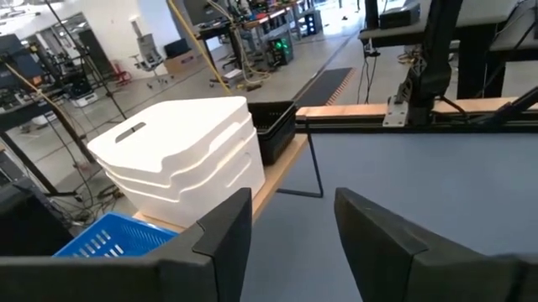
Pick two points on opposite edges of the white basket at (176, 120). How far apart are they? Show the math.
Physical size ≈ 19.3 cm
Edges: (111, 172), (240, 96)
Size in pixels = √((240 - 111)² + (172 - 96)²) = 150 px
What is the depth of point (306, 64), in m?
4.36
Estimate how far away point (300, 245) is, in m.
0.47
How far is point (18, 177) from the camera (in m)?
2.08
